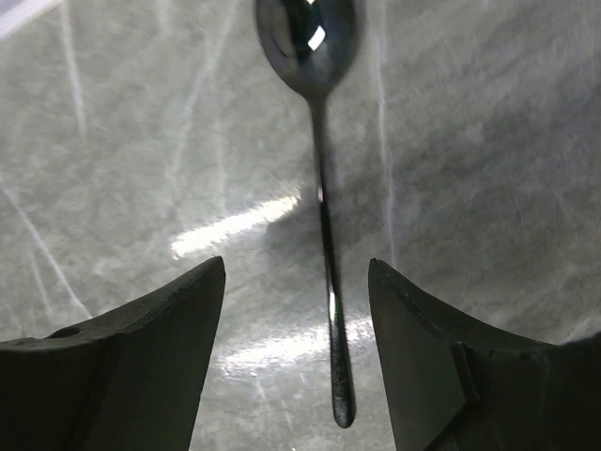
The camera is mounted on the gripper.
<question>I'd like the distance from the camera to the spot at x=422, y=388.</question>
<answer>3.2 in</answer>
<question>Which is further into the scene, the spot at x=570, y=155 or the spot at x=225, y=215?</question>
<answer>The spot at x=225, y=215</answer>
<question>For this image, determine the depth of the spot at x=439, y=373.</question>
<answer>2.7 in</answer>
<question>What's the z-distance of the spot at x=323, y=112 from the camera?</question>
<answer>6.3 in</answer>
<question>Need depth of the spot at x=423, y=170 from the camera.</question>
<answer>6.1 in</answer>
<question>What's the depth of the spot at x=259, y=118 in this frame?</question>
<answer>6.5 in</answer>
